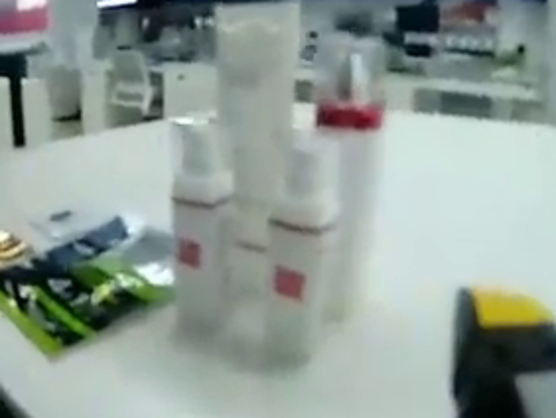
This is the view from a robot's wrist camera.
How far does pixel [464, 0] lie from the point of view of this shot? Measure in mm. 4301 mm.
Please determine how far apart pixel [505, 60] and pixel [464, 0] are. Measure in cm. 91.3 cm.
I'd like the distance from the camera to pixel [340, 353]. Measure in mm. 227 mm.
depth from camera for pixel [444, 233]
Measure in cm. 37.7 cm.
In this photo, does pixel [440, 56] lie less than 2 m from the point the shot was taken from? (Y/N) N.
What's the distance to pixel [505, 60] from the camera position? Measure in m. 4.433 m.
